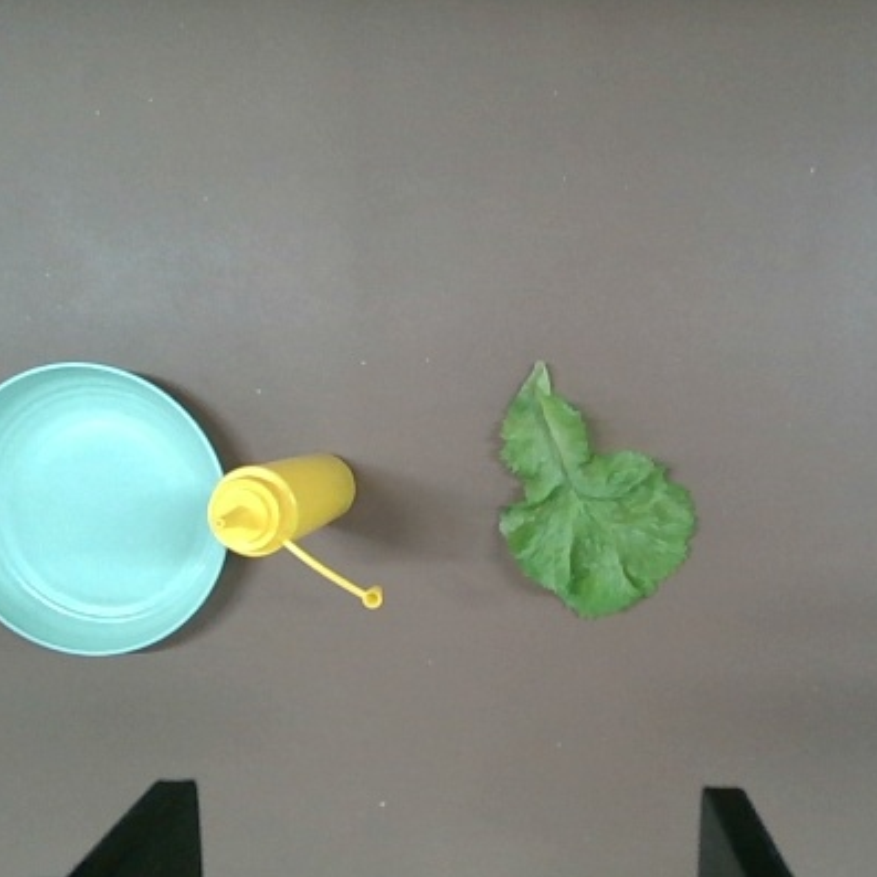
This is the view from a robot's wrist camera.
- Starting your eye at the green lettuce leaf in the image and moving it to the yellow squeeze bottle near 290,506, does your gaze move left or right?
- left
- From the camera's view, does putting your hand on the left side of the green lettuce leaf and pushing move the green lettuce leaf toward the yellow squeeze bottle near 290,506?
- no
